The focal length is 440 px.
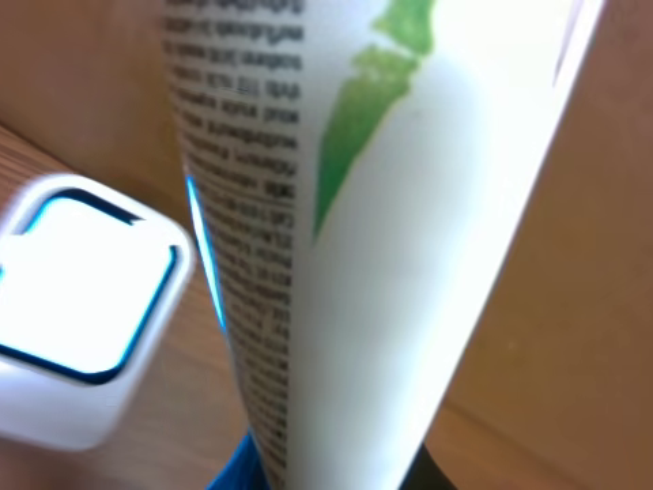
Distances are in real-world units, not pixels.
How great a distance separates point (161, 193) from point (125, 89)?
3.10 inches

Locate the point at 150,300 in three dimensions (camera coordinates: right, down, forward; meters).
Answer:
(-0.093, 0.029, 0.234)

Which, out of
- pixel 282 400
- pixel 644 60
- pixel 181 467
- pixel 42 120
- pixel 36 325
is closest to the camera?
pixel 282 400

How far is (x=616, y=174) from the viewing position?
21.5cm

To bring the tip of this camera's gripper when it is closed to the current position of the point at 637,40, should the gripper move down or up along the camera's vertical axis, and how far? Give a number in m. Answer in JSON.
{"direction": "up", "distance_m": 0.115}

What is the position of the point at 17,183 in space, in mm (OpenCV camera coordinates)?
(-209, -42, 298)

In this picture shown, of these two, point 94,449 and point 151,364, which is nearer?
point 94,449

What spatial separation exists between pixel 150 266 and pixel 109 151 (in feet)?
0.378

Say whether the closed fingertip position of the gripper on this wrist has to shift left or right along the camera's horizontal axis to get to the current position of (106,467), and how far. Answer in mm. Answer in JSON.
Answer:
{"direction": "left", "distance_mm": 128}

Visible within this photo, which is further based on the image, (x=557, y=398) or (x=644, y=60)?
(x=557, y=398)

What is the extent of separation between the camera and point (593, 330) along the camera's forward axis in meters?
0.305

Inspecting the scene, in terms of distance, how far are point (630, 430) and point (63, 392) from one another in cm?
44.3

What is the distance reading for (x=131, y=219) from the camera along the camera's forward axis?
234 millimetres

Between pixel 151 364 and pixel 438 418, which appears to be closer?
pixel 151 364

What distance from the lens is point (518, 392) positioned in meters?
0.391

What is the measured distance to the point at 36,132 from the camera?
0.308 meters

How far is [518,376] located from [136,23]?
0.376 meters

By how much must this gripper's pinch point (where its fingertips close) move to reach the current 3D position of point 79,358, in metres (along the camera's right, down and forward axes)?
(-0.121, 0.021, 0.120)

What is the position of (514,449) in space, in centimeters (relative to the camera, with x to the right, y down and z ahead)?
(19.1, 20.7, 44.3)

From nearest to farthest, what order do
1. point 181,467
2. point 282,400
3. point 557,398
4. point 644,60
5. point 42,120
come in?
point 282,400
point 644,60
point 181,467
point 42,120
point 557,398

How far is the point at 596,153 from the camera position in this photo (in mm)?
210

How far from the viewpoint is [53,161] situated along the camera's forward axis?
0.320 m

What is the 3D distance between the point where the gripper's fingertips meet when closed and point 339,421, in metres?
0.037

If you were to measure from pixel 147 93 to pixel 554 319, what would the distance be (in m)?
0.306

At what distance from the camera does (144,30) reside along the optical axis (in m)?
0.231

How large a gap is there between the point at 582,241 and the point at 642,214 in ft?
0.109

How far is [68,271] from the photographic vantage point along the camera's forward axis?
0.219m
